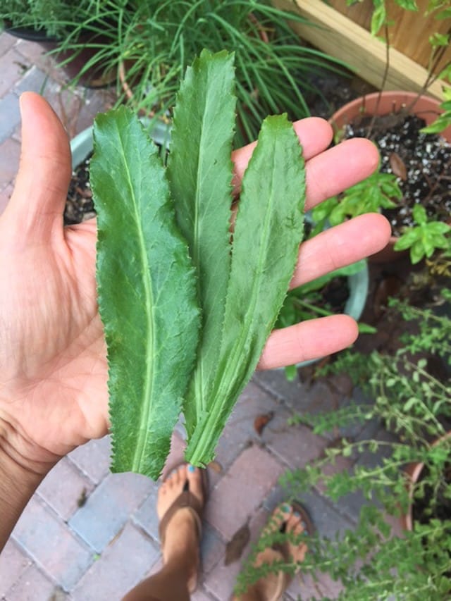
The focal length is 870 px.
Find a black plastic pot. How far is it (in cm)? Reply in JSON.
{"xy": [70, 56], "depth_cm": 147.4}
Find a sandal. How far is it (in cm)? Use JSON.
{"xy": [186, 504], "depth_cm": 145.7}
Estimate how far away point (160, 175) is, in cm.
106.2
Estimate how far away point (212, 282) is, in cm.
109.2
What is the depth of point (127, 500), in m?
1.456
